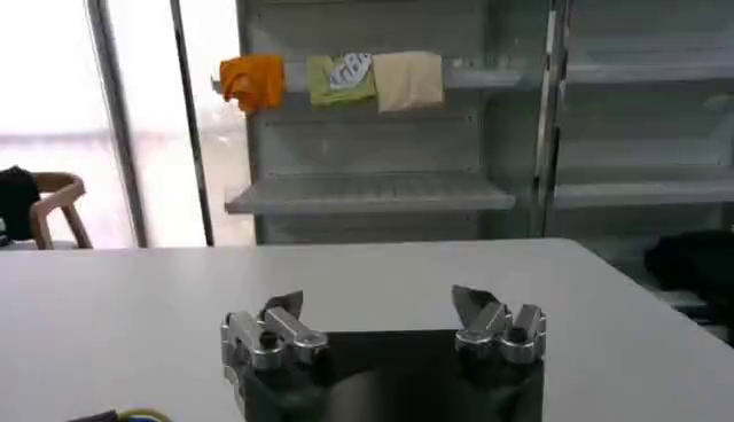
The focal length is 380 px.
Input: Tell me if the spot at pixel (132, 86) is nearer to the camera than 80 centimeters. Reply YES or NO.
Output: NO
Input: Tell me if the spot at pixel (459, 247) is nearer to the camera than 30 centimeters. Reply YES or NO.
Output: NO
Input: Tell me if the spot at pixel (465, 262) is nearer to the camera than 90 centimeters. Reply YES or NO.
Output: YES
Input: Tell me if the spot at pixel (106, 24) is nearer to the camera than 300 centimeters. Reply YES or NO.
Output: YES
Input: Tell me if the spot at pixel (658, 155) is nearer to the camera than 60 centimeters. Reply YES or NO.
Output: NO
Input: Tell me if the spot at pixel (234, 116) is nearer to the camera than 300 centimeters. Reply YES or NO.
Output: YES
